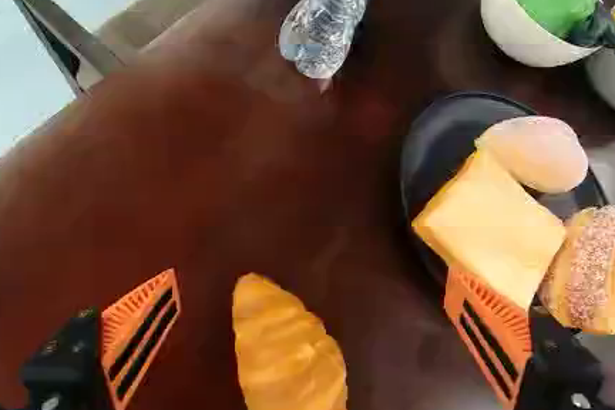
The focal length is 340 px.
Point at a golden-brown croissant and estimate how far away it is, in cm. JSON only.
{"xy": [292, 387], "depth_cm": 20.0}
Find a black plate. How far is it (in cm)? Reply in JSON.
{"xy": [429, 131], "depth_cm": 34.2}
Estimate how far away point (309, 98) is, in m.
0.325
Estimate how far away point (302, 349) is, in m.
0.209
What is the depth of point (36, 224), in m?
0.229
